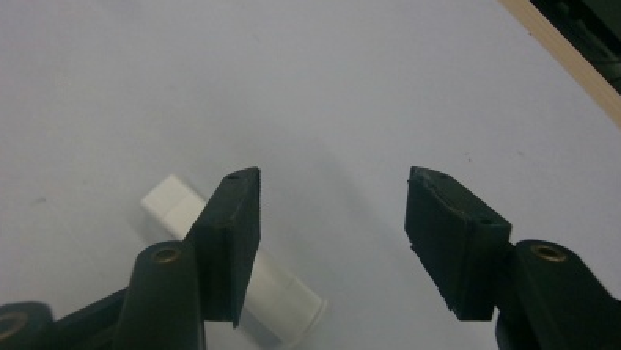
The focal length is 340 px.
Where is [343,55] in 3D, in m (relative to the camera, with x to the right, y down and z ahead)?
(0.023, -0.084, 0.239)

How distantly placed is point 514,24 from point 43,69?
0.37 metres

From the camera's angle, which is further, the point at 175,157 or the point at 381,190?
the point at 381,190

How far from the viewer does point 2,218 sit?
0.463 feet

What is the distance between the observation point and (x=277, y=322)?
0.487 feet

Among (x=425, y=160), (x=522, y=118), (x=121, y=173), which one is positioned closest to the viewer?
(x=121, y=173)

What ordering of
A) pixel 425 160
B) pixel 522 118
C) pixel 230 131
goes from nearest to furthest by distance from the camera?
pixel 230 131
pixel 425 160
pixel 522 118

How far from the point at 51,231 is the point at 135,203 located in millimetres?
35

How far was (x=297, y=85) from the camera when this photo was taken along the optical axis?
21.8 cm

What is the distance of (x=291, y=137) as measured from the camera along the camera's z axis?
20.2 centimetres

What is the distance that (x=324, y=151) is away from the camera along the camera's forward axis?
20.4 centimetres

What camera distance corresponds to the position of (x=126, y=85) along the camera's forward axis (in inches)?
7.19

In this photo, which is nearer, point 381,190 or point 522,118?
point 381,190

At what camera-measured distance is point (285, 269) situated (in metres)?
0.17

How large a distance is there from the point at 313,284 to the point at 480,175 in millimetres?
140

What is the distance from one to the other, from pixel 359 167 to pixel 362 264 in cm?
5.8

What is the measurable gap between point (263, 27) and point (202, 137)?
0.09 m

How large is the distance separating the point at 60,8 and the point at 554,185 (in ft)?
1.11

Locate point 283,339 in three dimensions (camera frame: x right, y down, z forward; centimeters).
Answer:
(-1.2, 7.2, 14.8)

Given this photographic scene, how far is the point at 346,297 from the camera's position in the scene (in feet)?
0.57

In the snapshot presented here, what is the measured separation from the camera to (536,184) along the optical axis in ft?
0.80

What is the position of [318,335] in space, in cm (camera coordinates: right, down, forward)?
(0.4, 7.6, 16.2)
